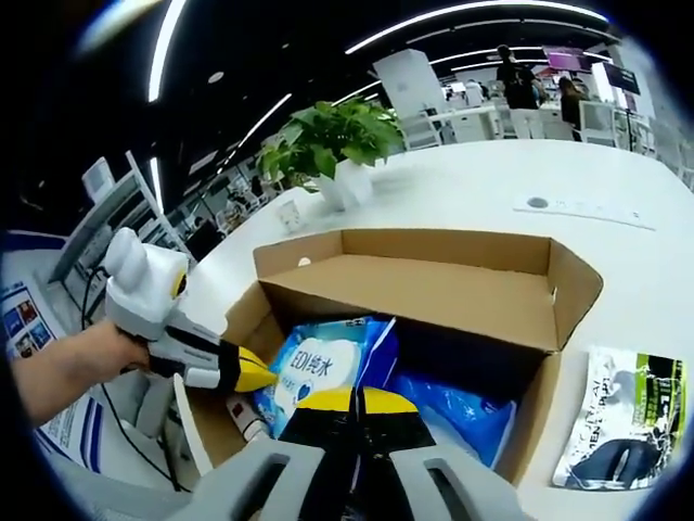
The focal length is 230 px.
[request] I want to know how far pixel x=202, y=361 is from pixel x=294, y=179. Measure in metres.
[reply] It's about 0.536 m.
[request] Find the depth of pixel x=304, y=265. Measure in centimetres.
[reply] The camera is 31.1 cm from pixel x=304, y=265.
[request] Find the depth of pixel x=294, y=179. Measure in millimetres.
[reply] I'd estimate 564 mm.
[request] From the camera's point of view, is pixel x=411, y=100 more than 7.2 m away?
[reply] No.
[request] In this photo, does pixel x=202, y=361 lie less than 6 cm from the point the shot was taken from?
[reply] No.
